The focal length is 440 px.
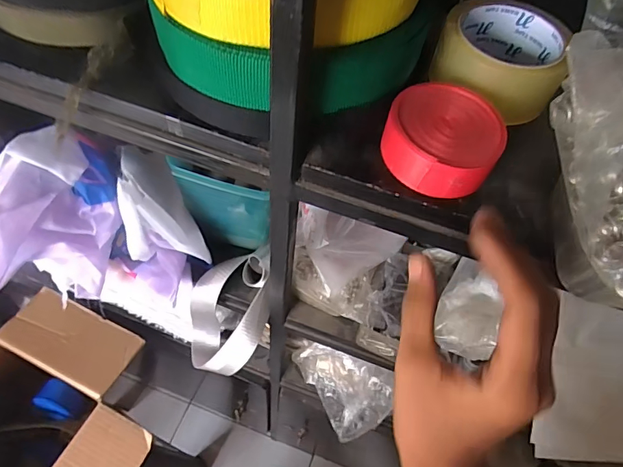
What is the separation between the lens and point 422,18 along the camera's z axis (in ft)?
0.989

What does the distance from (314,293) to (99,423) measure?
421 mm

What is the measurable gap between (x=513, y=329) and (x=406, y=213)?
0.373ft

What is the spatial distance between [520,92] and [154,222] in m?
0.353

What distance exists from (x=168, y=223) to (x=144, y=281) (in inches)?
3.94

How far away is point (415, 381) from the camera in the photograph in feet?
0.778

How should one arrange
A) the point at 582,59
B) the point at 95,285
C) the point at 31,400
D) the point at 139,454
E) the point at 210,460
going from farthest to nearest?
the point at 210,460 → the point at 31,400 → the point at 139,454 → the point at 95,285 → the point at 582,59

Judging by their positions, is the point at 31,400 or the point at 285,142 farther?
the point at 31,400

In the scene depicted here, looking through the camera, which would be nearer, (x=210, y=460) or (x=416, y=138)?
(x=416, y=138)

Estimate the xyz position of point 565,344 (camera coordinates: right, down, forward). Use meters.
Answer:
(0.214, 0.093, 0.372)

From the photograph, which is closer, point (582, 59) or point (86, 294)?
point (582, 59)

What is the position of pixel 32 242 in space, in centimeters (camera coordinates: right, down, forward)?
(-29.6, 0.9, 47.0)

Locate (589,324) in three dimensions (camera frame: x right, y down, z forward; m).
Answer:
(0.233, 0.077, 0.371)

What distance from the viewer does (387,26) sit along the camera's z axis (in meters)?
0.272

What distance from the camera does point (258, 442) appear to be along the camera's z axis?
1.296m

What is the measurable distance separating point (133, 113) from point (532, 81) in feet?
0.940

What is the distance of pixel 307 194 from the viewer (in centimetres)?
32.5

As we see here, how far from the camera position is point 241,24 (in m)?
0.247

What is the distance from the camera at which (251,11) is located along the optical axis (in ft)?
0.788

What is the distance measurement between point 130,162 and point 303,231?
0.722 ft

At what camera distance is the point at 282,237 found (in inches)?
14.92

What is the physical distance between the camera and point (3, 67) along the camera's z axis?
335mm

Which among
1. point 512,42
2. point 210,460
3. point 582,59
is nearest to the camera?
point 582,59
